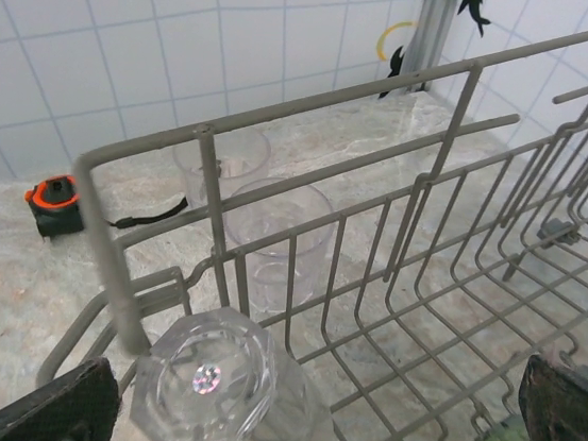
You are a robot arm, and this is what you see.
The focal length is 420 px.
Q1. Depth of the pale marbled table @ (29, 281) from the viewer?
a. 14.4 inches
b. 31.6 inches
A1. a. 14.4 inches

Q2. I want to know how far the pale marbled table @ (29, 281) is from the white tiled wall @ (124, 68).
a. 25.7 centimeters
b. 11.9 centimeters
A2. a. 25.7 centimeters

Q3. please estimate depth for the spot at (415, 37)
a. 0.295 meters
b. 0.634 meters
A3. b. 0.634 meters

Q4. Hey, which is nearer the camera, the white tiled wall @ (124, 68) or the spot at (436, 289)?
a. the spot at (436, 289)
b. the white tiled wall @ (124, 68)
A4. a. the spot at (436, 289)

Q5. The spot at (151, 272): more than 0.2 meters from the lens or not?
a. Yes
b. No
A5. a. Yes

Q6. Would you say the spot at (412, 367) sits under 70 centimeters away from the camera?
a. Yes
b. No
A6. a. Yes

